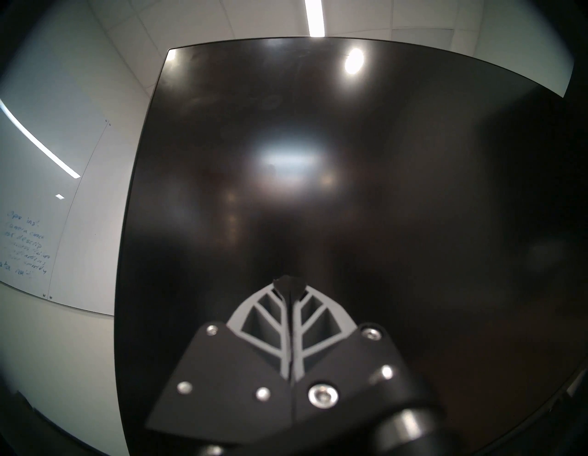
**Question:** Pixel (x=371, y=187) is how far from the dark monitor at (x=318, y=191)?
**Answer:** Approximately 36mm.

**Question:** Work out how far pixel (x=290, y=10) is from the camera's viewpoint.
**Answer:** Approximately 1374mm.

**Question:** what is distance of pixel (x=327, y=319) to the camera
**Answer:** Approximately 94mm.

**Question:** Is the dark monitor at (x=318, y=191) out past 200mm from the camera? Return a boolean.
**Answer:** False

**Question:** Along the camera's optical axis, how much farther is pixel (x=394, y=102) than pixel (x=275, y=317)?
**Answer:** Approximately 65mm.

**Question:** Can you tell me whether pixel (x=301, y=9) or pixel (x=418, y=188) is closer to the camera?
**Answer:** Pixel (x=418, y=188).

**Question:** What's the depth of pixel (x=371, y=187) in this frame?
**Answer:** Approximately 148mm.

